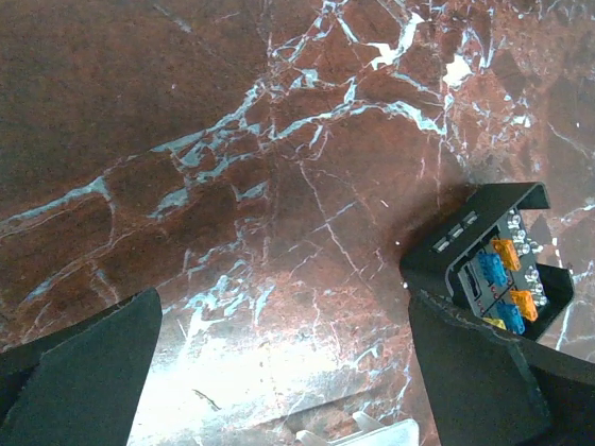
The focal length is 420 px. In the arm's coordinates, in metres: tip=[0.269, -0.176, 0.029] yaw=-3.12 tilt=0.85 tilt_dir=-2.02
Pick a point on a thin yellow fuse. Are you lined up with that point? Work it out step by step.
Thin yellow fuse: pixel (503, 246)
Spot straight below the gripper: (233, 276)
Offset right in the image ≈ 0.141 m
Offset up in the image ≈ 0.007 m
Image right, in the arm's axes = (cos(yaw), sin(yaw)) = (cos(-3.12), sin(-3.12)) = (-1.000, -0.022)
Image up, in the arm's axes = (-sin(yaw), cos(yaw)) = (0.022, -1.000)
Move = offset right · image right + offset up · image up = 0.141 · (-1.000, -0.022) + 0.007 · (0.022, -1.000) = (-0.141, -0.010) m
Goal = tip + move = (0.269, -0.176) + (-0.141, -0.010) = (0.128, -0.186) m
Distance to move = √((-0.141)² + (-0.010)²) = 0.141 m
Lined up (within 0.02 m)? 0.141 ≥ 0.02, so no
